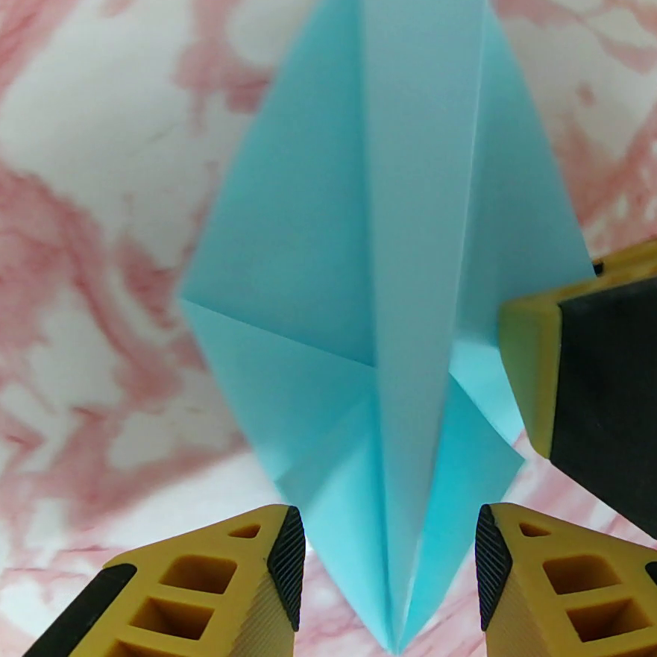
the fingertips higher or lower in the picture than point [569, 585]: Higher.
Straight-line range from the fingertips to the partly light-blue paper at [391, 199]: 7.0 cm.
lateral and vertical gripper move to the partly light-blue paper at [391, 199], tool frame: Right 0.9 cm, up 4.5 cm.
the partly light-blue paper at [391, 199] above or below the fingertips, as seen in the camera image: Above.
